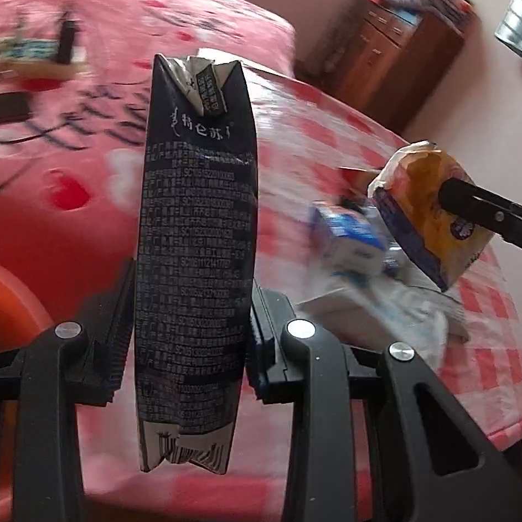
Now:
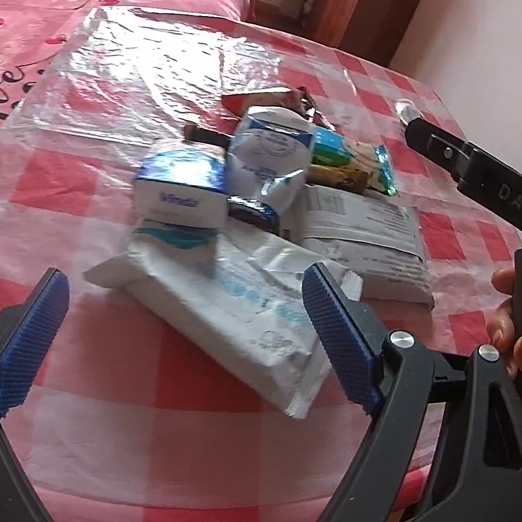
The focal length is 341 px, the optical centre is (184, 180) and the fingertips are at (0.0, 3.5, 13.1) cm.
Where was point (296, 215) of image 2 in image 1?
[404, 270]
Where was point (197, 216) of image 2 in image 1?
[368, 266]
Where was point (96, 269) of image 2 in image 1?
[313, 301]
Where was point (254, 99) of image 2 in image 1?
[364, 177]
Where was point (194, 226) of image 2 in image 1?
[361, 272]
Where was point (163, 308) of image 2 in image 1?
[365, 329]
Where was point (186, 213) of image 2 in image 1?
[363, 263]
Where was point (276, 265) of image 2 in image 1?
[406, 302]
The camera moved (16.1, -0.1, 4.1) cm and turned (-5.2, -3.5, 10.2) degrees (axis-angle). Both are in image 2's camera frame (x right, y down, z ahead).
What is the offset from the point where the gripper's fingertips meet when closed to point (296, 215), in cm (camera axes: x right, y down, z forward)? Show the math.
Match in image 1: (404, 270)
Lens distortion: too large to triangulate
Depth ≈ 21.9 cm
Right of the camera ≈ 7.5 cm
Down from the camera ≈ 2.4 cm
Offset = (right, down, depth) - fingertips = (7.5, 2.4, 21.9) - (0.0, 3.5, 13.1) = (7.5, -1.1, 8.8) cm
If I closed now, would that point be between the fingertips? no
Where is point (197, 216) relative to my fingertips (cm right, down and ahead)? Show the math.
Match in image 1: (368, 266)
Lens distortion: too large to triangulate
Depth ≈ 19.0 cm
Right of the camera = (x - centre x) * depth / focal length = (197 - 184) * 19.0 / 341 = 0.7 cm
Down from the camera = (y - centre y) * depth / focal length = (216 - 180) * 19.0 / 341 = 2.0 cm
Offset = (right, down, depth) - fingertips = (0.7, 2.0, 19.0) - (0.0, 3.5, 13.1) = (0.7, -1.5, 5.9) cm
If I closed now, would that point be between the fingertips? no
